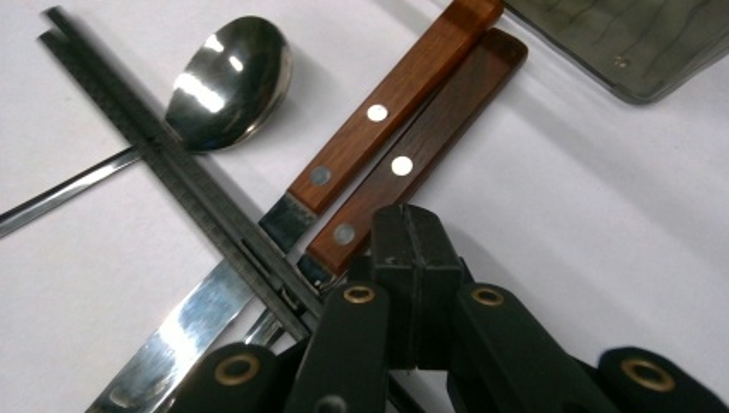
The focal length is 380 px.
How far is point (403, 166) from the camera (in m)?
0.112
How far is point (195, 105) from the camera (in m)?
0.113
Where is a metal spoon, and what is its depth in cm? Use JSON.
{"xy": [231, 83], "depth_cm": 11.1}
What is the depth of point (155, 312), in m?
0.108
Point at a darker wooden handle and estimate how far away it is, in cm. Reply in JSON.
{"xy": [478, 78], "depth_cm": 11.9}
